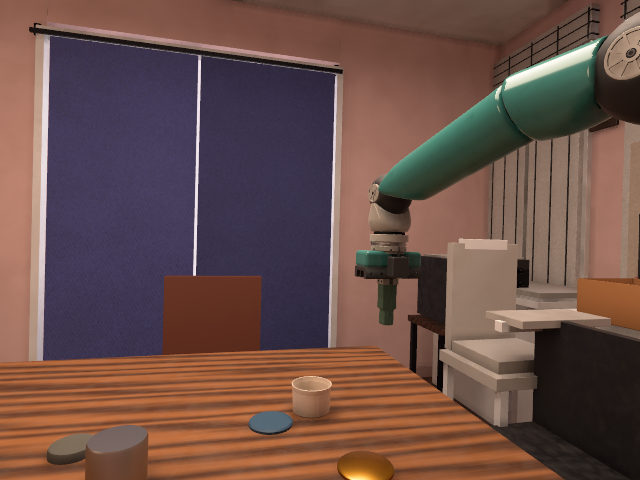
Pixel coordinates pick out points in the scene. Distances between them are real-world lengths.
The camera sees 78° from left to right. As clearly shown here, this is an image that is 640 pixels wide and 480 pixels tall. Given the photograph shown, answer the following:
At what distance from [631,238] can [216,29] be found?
10.275 ft

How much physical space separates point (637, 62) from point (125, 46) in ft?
10.208

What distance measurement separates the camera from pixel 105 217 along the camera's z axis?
269.8 cm

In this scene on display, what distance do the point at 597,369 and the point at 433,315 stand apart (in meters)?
1.259

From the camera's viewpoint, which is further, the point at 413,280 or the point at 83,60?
the point at 413,280

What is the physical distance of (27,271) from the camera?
8.803 feet

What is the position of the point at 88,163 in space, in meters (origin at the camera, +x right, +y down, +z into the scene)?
(-1.572, -0.520, 2.669)

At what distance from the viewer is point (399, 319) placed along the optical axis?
3370 millimetres

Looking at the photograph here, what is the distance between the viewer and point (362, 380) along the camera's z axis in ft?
3.710

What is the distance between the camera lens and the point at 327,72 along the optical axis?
10.227ft

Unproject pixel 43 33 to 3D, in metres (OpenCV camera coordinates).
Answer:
(-1.842, -1.375, 2.617)

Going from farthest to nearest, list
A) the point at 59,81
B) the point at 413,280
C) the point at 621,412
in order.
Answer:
the point at 413,280 → the point at 59,81 → the point at 621,412

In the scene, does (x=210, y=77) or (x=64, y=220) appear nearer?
(x=64, y=220)

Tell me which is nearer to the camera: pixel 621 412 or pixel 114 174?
pixel 621 412

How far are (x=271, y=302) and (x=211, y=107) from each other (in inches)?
59.29

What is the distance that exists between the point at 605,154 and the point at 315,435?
275.6cm

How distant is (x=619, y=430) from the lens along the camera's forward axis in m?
1.216

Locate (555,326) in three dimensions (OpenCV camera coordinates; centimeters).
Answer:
(85.6, 31.5, 142.8)

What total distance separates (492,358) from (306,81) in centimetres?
237.5

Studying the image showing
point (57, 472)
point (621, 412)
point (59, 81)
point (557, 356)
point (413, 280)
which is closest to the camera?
point (57, 472)

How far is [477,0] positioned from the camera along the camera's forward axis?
9.575 ft

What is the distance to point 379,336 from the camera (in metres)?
3.326

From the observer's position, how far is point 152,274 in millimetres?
2777
